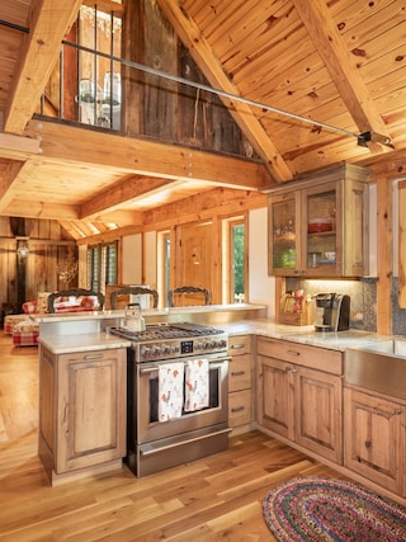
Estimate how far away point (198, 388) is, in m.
2.992
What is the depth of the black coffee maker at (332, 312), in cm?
340.0
